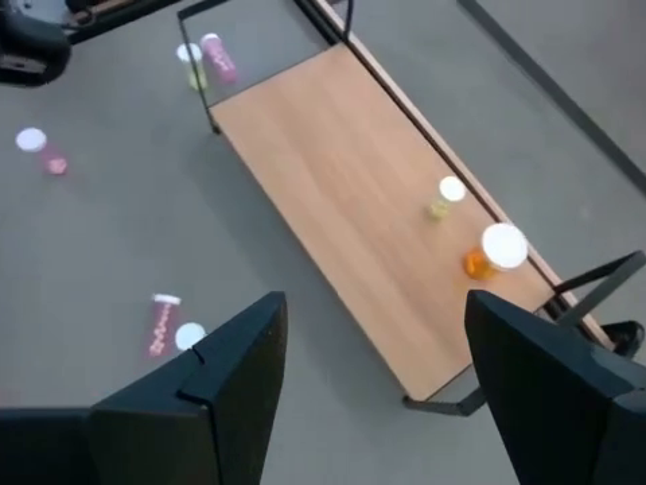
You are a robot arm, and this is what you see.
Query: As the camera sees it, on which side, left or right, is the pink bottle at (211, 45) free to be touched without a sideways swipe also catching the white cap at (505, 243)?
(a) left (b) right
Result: a
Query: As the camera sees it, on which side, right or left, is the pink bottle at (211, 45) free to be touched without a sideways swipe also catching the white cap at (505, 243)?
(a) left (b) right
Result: a
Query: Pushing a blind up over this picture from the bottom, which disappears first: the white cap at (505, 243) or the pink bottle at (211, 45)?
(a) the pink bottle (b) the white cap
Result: b
